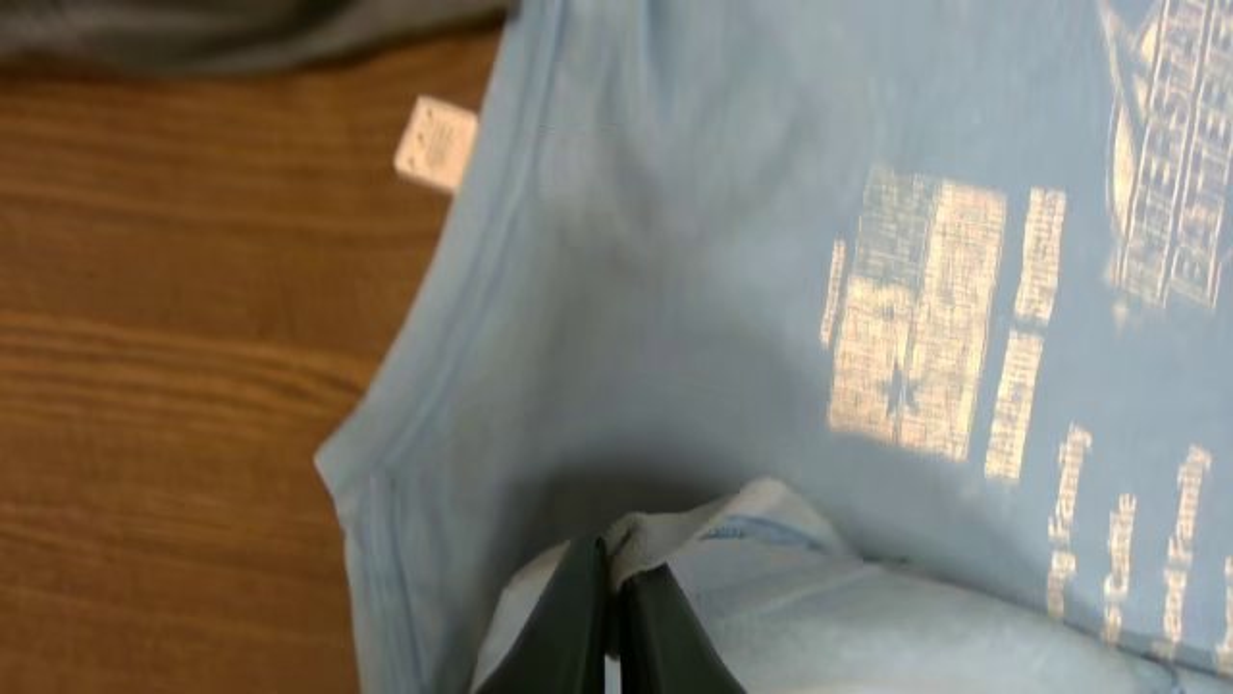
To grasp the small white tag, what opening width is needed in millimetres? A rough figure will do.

24 mm.

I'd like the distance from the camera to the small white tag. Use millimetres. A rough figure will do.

213 mm.

